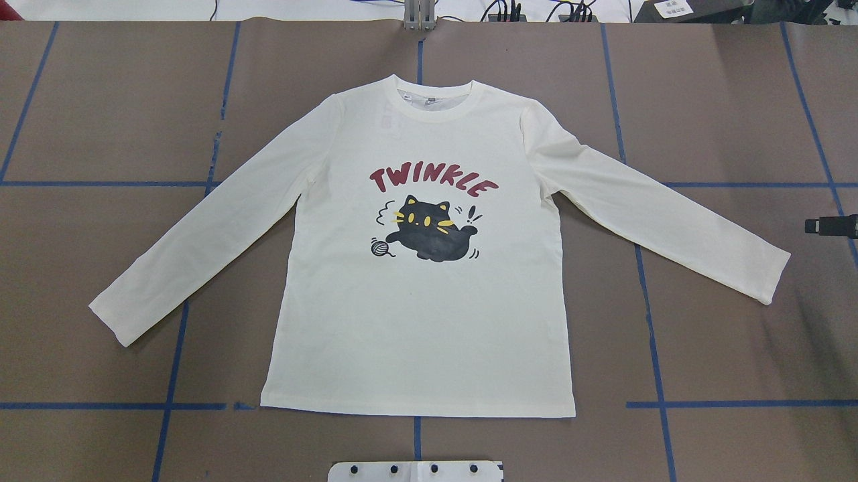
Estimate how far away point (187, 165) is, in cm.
90.8
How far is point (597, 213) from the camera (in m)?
0.88
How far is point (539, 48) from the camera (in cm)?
102.3
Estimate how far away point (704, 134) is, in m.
0.94
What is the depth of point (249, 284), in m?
0.82
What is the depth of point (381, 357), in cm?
78.4
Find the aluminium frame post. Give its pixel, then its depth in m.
(419, 15), 0.989 m
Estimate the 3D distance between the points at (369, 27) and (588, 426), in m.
0.91
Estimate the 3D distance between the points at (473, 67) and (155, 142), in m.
0.67
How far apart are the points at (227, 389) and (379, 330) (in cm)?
26.1
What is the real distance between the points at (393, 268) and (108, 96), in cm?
70.5
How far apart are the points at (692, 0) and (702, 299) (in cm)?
76.2
